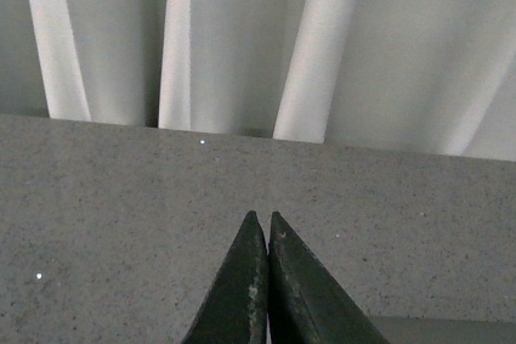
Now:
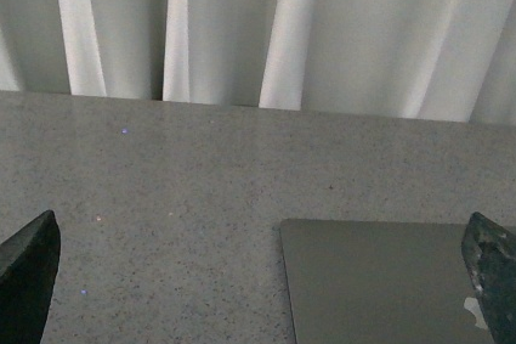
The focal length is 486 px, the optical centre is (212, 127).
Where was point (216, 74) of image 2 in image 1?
[223, 100]
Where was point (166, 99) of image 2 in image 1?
[163, 126]
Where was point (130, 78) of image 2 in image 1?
[119, 101]
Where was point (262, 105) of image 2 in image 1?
[278, 136]
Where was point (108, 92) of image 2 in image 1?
[93, 117]
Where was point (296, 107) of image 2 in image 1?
[319, 140]
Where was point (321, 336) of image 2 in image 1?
out of view
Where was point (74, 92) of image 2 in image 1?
[53, 115]
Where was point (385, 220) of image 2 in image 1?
[437, 311]
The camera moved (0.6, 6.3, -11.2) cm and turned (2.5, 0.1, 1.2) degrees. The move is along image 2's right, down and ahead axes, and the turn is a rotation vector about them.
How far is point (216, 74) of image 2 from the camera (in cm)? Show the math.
In image 1: (223, 100)
Lens distortion: small
With the camera's turn undone = (223, 100) rotated by (-2.5, -0.1, -1.2) degrees = (222, 121)
Parallax in y = 121 - 74 = 47 px
Pixels from centre = 121 - 127 = -6 px
Depth = (focal length × move down - pixels from centre × move ahead) / parallax = (486 × 6.3 - (-6) × (-11.2)) / 47 = (3061.8 - 67.2) / 47 = 2994.6 / 47 = 63.7 cm
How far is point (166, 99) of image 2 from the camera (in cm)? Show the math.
In image 1: (163, 126)
Lens distortion: small
With the camera's turn undone = (163, 126) rotated by (-2.5, -0.1, -1.2) degrees = (162, 148)
Parallax in y = 148 - 99 = 49 px
Pixels from centre = 148 - 127 = 21 px
Depth = (focal length × move down - pixels from centre × move ahead) / parallax = (486 × 6.3 - 21 × (-11.2)) / 49 = (3061.8 - (-235.2)) / 49 = 3297 / 49 = 67.3 cm
